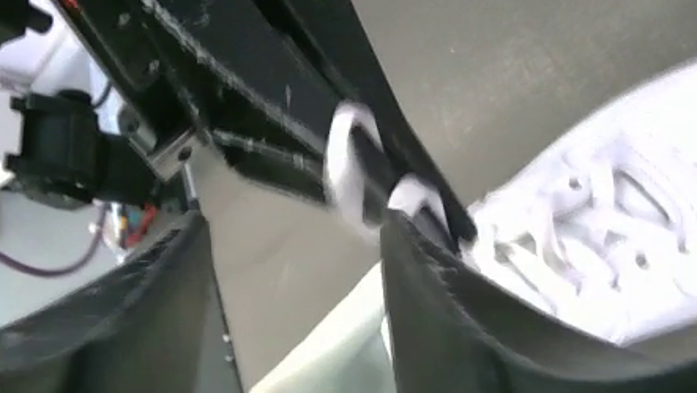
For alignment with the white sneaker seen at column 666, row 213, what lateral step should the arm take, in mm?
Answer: Best guess: 133 millimetres to the right.
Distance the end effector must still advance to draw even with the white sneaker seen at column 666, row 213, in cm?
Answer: It's 4.1 centimetres.
